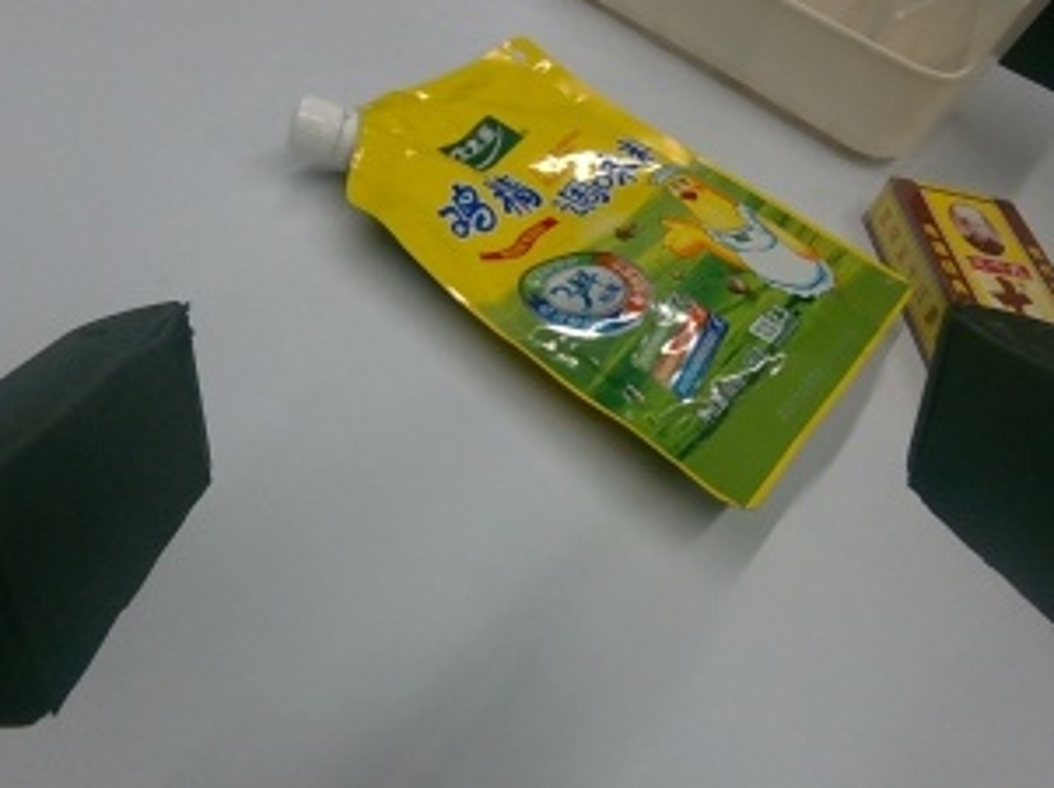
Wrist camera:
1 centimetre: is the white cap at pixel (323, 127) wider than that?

yes

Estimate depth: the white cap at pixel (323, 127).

25.2 centimetres

